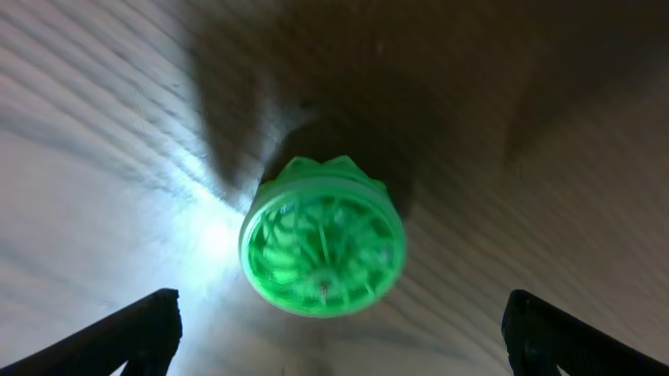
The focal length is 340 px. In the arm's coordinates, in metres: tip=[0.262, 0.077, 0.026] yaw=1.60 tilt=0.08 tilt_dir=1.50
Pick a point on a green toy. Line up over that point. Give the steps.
Green toy: at (324, 240)
Where the gripper would land: (331, 284)
Gap right in the picture ≈ -0.003 m
Gap up in the picture ≈ 0.015 m
Picture right, in the arm's axes = (cos(yaw), sin(yaw)) = (cos(1.60), sin(1.60)) = (-0.029, 1.000)
Picture up, in the arm's axes = (-sin(yaw), cos(yaw)) = (-1.000, -0.029)
Move = gap right × picture right + gap up × picture up = -0.003 × (-0.029, 1.000) + 0.015 × (-1.000, -0.029) = (-0.015, -0.003) m
Goal = tip + move = (0.262, 0.077) + (-0.015, -0.003) = (0.247, 0.074) m
Distance to move = √((-0.015)² + (-0.003)²) = 0.015 m
Lined up already (within 0.02 m)? 0.015 < 0.02, so yes
